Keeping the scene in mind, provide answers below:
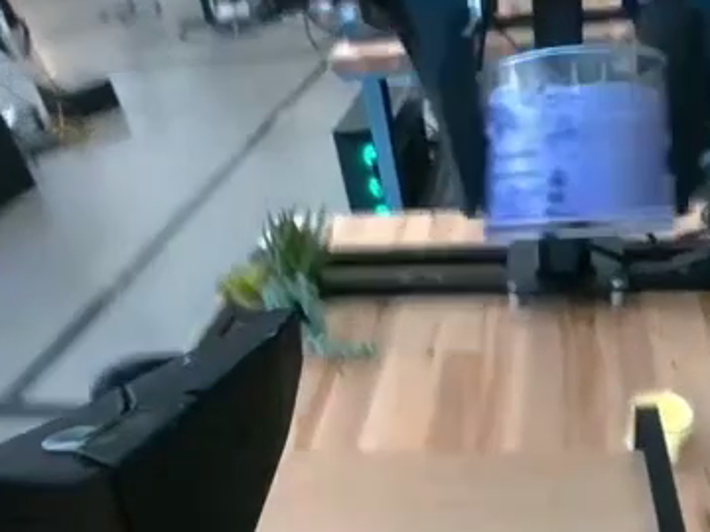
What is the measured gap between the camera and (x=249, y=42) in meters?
5.32

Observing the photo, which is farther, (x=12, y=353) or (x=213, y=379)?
(x=12, y=353)

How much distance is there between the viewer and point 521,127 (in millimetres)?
143

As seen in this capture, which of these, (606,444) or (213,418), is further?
(606,444)

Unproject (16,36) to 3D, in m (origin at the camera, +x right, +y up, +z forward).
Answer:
(-2.155, 1.493, 4.434)

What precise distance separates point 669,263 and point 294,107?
12.258 feet

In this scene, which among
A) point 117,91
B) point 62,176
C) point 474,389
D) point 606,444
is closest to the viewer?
point 606,444

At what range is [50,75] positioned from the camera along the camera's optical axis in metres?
4.77

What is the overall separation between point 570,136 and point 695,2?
0.05 meters

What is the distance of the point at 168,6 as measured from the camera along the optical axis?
229.97 inches

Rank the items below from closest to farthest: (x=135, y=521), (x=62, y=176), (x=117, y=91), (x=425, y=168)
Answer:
1. (x=135, y=521)
2. (x=425, y=168)
3. (x=62, y=176)
4. (x=117, y=91)

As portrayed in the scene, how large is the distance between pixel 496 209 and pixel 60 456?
109 millimetres

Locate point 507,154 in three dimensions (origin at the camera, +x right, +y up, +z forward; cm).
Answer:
(3.6, 2.6, 14.6)

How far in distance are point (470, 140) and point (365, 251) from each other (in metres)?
0.63

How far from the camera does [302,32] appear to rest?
17.289ft

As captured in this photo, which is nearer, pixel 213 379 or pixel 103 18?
pixel 213 379

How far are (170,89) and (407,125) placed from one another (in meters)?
3.32

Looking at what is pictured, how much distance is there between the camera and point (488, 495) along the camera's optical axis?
0.32 meters

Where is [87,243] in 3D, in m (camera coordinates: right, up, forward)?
(-1.194, 0.108, 3.120)

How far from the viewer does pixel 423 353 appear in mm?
636

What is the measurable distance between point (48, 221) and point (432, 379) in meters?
3.22

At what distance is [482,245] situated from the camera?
743 mm

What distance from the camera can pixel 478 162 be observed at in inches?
6.10
